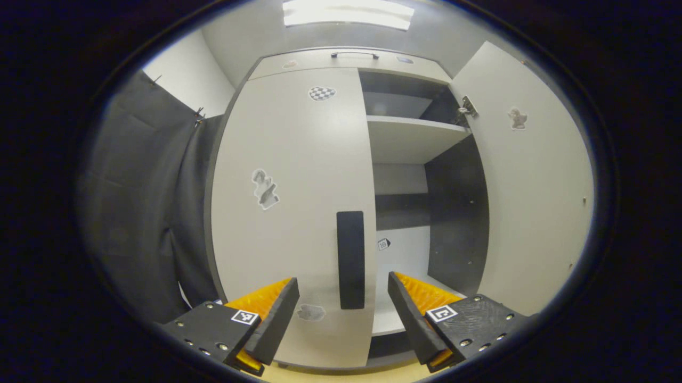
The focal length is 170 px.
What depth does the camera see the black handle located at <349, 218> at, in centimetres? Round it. 19 cm
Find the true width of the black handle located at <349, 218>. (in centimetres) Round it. 3 cm
